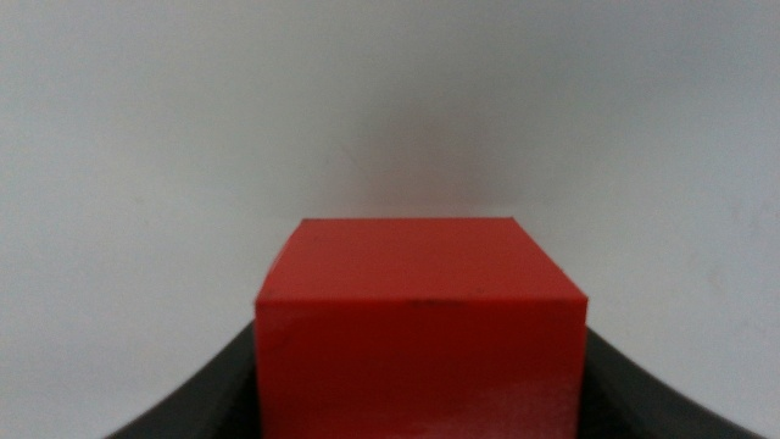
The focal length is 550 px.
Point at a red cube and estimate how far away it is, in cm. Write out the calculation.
Pixel: (421, 321)
Edges: (255, 328), (585, 328)
Size in pixels = 585 − 255 = 330 px
Real size ≈ 5.4 cm
Depth = focal length × real size / size in pixels = 550 × 5.4 / 330 = 9.0 cm
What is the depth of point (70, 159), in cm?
13.9
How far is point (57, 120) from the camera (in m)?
0.137
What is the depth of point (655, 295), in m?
0.154
